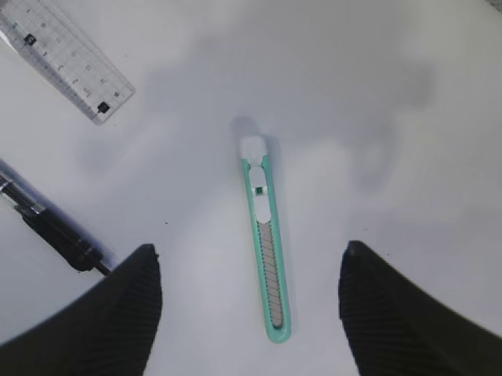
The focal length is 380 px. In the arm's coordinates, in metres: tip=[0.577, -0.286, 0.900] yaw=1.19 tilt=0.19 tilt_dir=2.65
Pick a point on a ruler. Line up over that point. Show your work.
Ruler: at (37, 29)
Where the gripper would land: (241, 177)
Error right in the image ≈ -0.111 m
Error up in the image ≈ 0.080 m
Image right, in the arm's axes = (cos(yaw), sin(yaw)) = (cos(1.19), sin(1.19)) = (0.372, 0.928)
Image up, in the arm's axes = (-sin(yaw), cos(yaw)) = (-0.928, 0.372)
Move = error right × image right + error up × image up = -0.111 × (0.372, 0.928) + 0.080 × (-0.928, 0.372) = (-0.116, -0.073) m
New position = tip + move = (0.577, -0.286) + (-0.116, -0.073) = (0.461, -0.359) m
Distance to move = √((-0.116)² + (-0.073)²) = 0.137 m
Lined up before moving (within 0.02 m)? 0.137 ≥ 0.02, so no
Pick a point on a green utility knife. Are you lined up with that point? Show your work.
Green utility knife: at (253, 150)
Where the gripper would land: (241, 177)
Error right in the image ≈ 0.007 m
Error up in the image ≈ 0.015 m
Image right, in the arm's axes = (cos(yaw), sin(yaw)) = (cos(1.19), sin(1.19)) = (0.372, 0.928)
Image up, in the arm's axes = (-sin(yaw), cos(yaw)) = (-0.928, 0.372)
Move = error right × image right + error up × image up = 0.007 × (0.372, 0.928) + 0.015 × (-0.928, 0.372) = (-0.011, 0.012) m
New position = tip + move = (0.577, -0.286) + (-0.011, 0.012) = (0.566, -0.274) m
Distance to move = √((-0.011)² + 0.012²) = 0.016 m
Lined up (within 0.02 m)? 0.016 < 0.02, so yes
